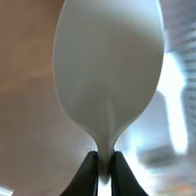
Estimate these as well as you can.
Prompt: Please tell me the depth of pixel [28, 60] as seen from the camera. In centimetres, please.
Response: Maybe 26.7 centimetres.

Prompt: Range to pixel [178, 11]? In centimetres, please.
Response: Depth: 25.6 centimetres.

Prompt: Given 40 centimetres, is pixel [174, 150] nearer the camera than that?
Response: yes

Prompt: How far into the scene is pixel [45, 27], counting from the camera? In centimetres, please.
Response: 26.0 centimetres or so.

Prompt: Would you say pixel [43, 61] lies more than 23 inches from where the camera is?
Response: no

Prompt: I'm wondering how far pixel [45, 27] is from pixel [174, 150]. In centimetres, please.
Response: It comes to 28.3 centimetres.

